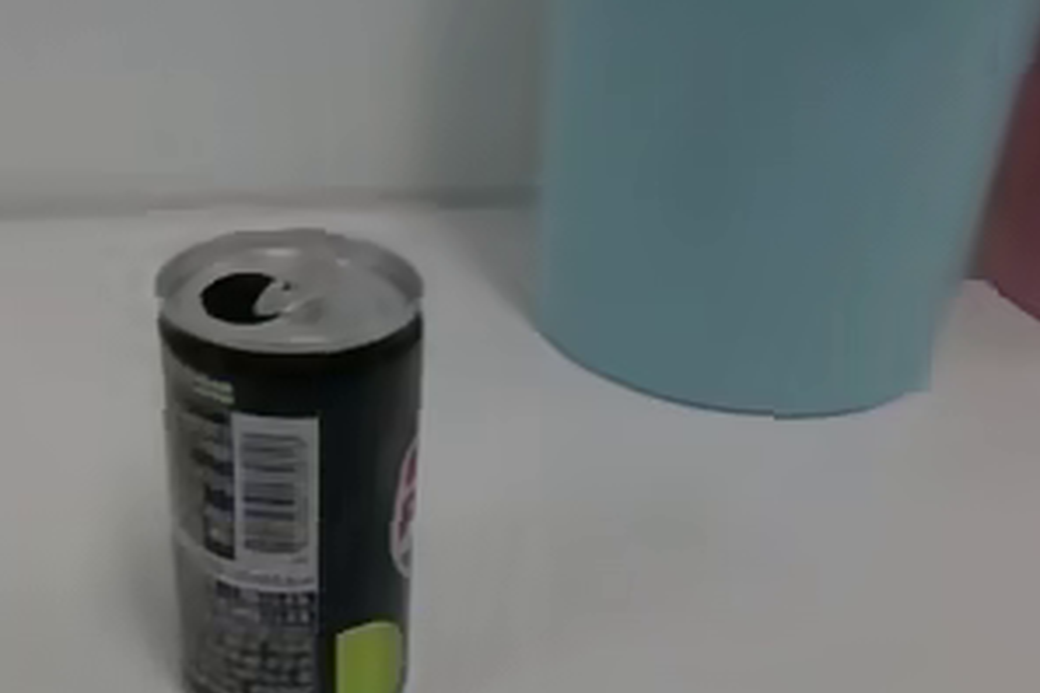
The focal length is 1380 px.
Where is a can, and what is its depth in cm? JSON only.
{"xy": [292, 400], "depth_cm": 25.4}
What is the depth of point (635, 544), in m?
0.385
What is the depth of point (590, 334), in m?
0.460
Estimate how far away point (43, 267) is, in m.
0.506
